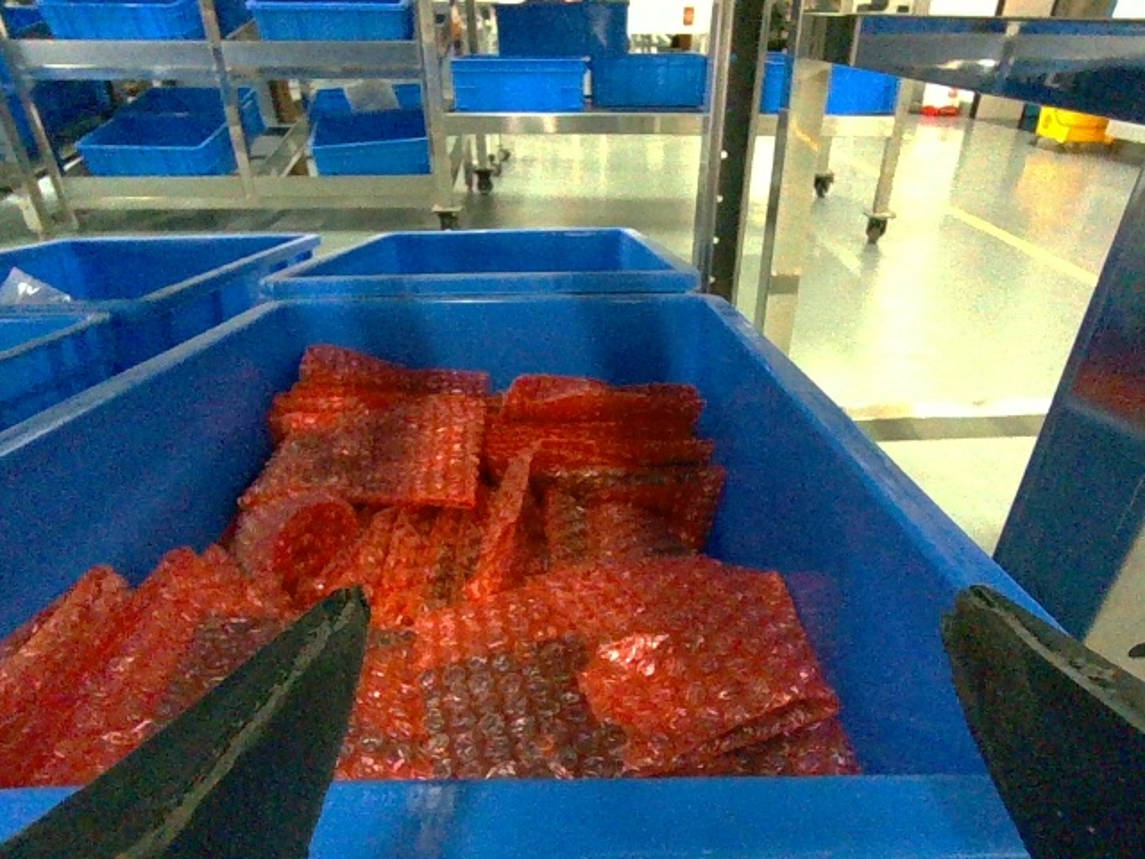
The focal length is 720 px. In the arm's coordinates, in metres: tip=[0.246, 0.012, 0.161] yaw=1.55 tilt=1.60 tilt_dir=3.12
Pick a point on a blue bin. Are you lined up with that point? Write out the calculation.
Blue bin: at (129, 473)
Spot straight below the gripper: (635, 820)
Offset right in the picture ≈ -0.235 m
Offset up in the picture ≈ 0.217 m
Picture right, in the arm's axes = (cos(yaw), sin(yaw)) = (cos(1.55), sin(1.55)) = (0.021, 1.000)
Picture up, in the arm's axes = (-sin(yaw), cos(yaw)) = (-1.000, 0.021)
Move = offset right * picture right + offset up * picture up = -0.235 * (0.021, 1.000) + 0.217 * (-1.000, 0.021) = (-0.222, -0.230) m
Goal = tip + move = (0.246, 0.012) + (-0.222, -0.230) = (0.024, -0.218) m
Distance to move = sqrt((-0.222)^2 + (-0.230)^2) = 0.320 m
Lined up (within 0.02 m)? 0.320 >= 0.02, so no
